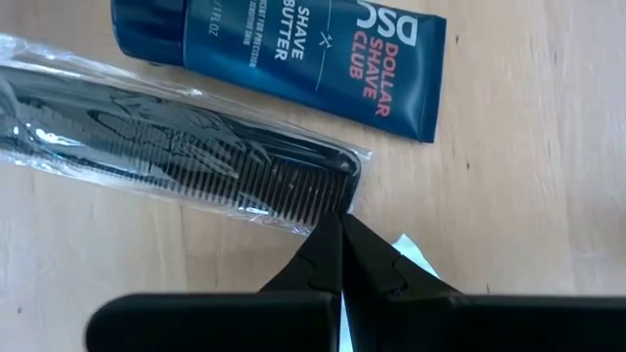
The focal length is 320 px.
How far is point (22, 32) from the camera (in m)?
0.10
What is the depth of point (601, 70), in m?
0.11
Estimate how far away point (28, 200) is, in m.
0.10
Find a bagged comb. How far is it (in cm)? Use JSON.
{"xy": [96, 132], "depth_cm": 9.6}
